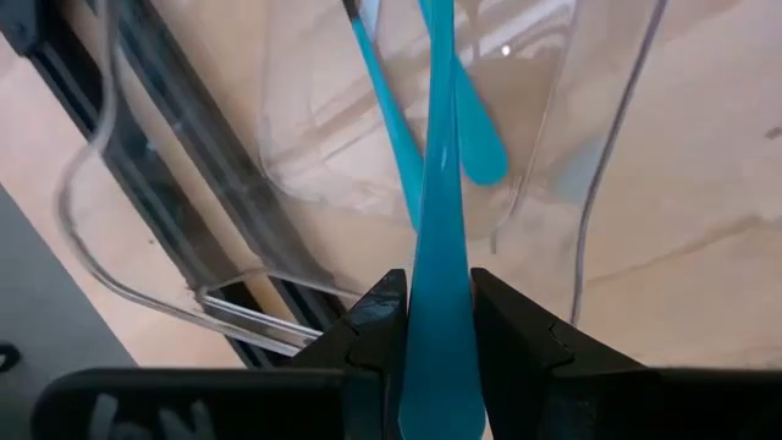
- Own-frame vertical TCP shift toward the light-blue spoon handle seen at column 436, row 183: Up.
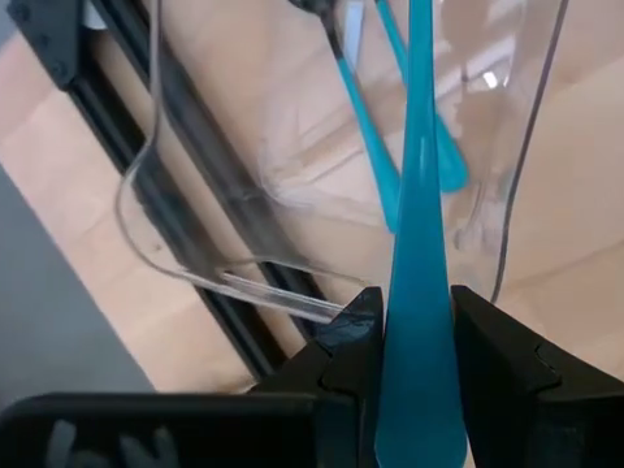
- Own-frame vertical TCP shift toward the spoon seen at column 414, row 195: Up.
